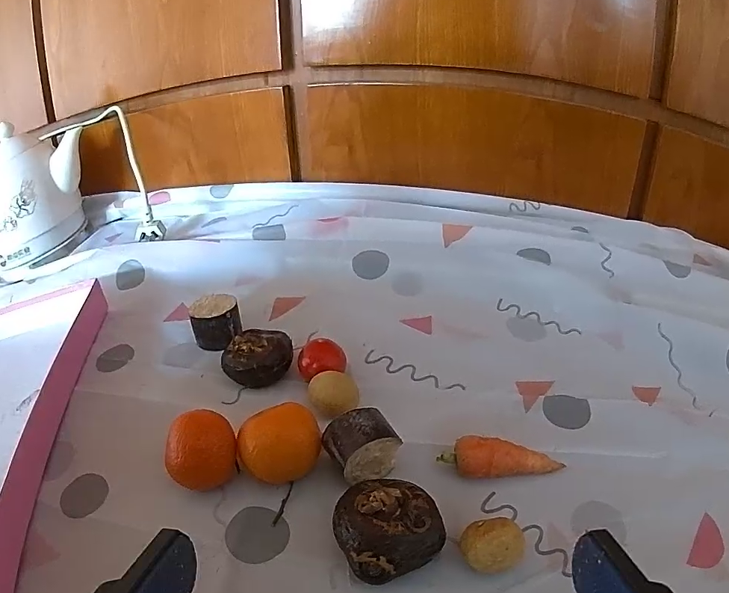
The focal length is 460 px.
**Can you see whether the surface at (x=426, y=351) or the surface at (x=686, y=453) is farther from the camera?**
The surface at (x=426, y=351)

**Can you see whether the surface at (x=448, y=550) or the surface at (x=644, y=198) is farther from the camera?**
The surface at (x=644, y=198)

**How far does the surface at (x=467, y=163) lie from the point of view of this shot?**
48.0 cm

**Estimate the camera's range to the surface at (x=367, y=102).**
46.7 cm

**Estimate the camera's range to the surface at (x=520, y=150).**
45.8 cm

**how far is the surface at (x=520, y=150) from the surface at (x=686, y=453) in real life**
34.7 cm

